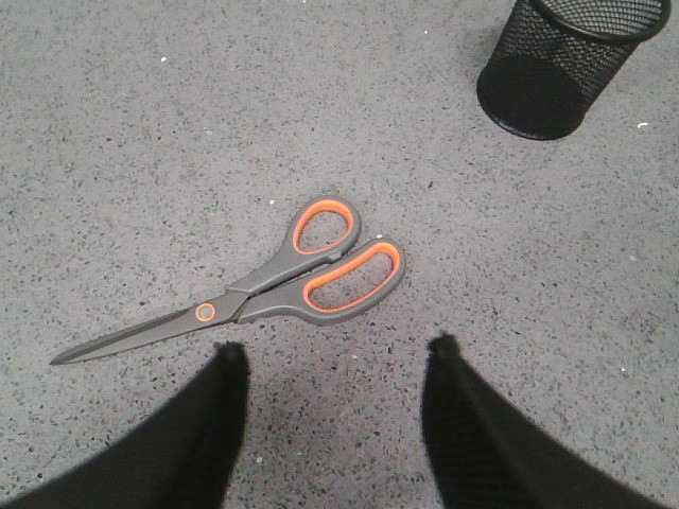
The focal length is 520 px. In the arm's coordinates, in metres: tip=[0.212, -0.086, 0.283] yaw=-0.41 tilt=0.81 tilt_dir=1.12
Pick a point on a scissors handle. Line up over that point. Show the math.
Scissors handle: pixel (289, 299)
Where the gripper would land: (310, 442)
Gap right in the picture ≈ -0.016 m
Gap up in the picture ≈ 0.075 m
Picture right, in the arm's axes = (cos(yaw), sin(yaw)) = (cos(-0.41), sin(-0.41)) = (0.917, -0.399)
Picture up, in the arm's axes = (-sin(yaw), cos(yaw)) = (0.399, 0.917)
Move = gap right × picture right + gap up × picture up = -0.016 × (0.917, -0.399) + 0.075 × (0.399, 0.917) = (0.015, 0.075) m
Goal = tip + move = (0.212, -0.086) + (0.015, 0.075) = (0.227, -0.011) m
Distance to move = √(0.015² + 0.075²) = 0.076 m
Lined up before moving (within 0.02 m)? 0.076 ≥ 0.02, so no
